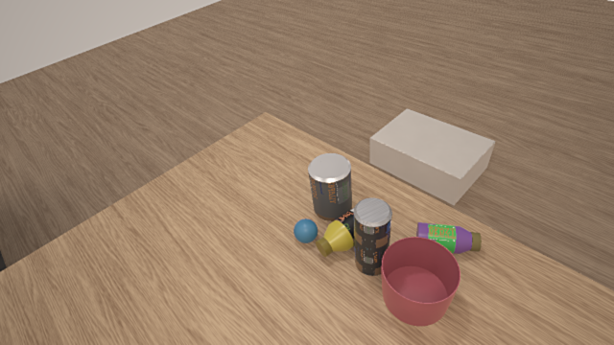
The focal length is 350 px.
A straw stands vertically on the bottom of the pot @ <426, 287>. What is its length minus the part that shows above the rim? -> 72 mm
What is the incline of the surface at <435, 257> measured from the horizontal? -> 87°
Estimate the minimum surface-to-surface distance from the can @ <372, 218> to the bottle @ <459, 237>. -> 49 mm
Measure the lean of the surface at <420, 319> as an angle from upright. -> 4°
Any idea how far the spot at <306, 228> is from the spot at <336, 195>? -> 75 mm
